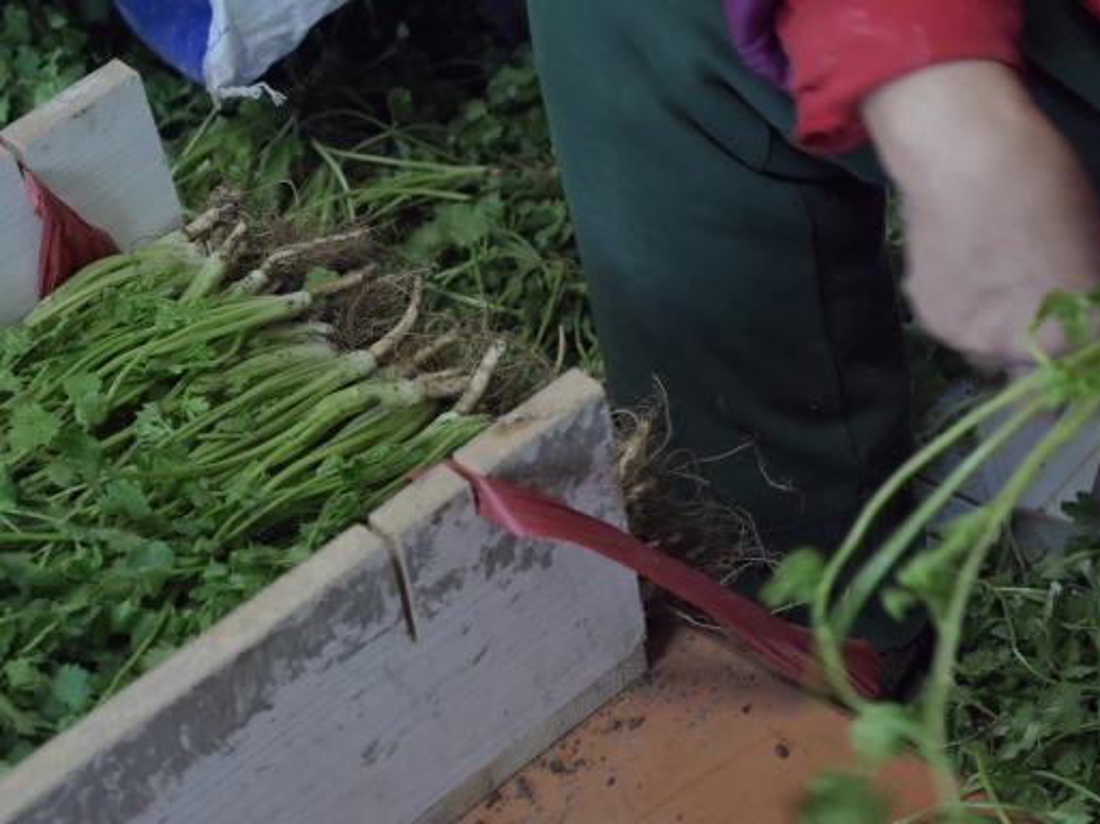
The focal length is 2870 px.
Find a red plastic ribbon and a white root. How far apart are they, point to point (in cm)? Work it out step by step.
Red plastic ribbon: pixel (665, 576), depth ≈ 142.9 cm
White root: pixel (307, 249), depth ≈ 161.5 cm
Gap in the image plane ≈ 26.8 cm
Depth gap = 161.5 - 142.9 = 18.6 cm
Distance = sqrt(gap in the image plane^2 + depth gap^2) = sqrt(26.8^2 + 18.6^2) = 32.6 cm
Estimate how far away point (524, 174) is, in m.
2.063
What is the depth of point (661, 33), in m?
1.503
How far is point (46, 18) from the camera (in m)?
2.057
